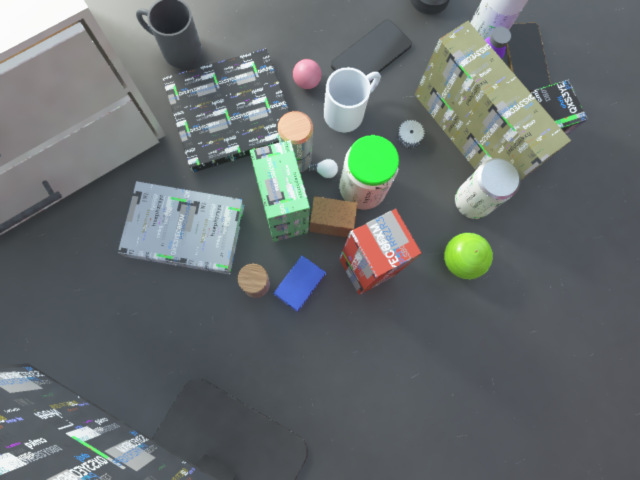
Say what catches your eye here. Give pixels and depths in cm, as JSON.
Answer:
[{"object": "bulb", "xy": [325, 168], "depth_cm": 86.1}, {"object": "ball", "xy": [307, 74], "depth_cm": 88.0}]

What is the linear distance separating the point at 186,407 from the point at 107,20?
0.700 metres

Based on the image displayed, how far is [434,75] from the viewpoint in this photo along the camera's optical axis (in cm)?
83.5

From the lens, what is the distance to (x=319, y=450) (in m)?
0.792

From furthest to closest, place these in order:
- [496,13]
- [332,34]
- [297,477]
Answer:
[332,34], [496,13], [297,477]

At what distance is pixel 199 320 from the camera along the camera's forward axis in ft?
2.717

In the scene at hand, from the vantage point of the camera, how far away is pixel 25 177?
742 mm

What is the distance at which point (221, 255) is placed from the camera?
817mm

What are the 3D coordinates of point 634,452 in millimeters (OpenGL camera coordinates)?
(496, -335, -810)

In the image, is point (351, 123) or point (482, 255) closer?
point (482, 255)

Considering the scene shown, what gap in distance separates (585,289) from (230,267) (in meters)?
0.596

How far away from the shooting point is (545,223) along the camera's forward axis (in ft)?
2.910

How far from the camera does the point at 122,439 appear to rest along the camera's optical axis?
60.4cm

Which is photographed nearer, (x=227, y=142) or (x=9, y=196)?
(x=9, y=196)

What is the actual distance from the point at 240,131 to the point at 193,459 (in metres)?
0.528

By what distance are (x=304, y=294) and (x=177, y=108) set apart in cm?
38.7

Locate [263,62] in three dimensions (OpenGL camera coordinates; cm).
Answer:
(-10.0, 31.3, -90.5)

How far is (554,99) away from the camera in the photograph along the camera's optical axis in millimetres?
812
